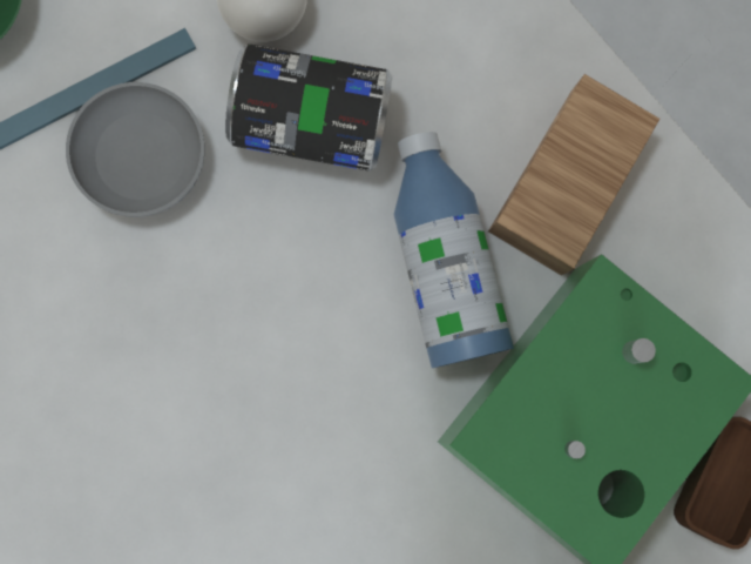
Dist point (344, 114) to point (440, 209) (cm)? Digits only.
9.4
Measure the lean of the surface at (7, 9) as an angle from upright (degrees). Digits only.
45
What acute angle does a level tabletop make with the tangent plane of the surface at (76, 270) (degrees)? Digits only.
0
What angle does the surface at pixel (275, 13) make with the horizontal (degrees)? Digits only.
50
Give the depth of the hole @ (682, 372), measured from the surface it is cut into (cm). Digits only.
0.9
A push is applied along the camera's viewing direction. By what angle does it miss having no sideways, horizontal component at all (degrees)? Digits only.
8
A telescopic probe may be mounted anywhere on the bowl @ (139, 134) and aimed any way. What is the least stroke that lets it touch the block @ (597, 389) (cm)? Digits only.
25.5
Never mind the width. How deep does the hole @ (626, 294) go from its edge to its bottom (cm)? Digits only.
0.4
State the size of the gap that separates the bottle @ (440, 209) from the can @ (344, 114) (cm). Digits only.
1.2
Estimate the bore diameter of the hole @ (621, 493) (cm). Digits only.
3.2
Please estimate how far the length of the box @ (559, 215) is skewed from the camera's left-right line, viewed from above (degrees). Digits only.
59
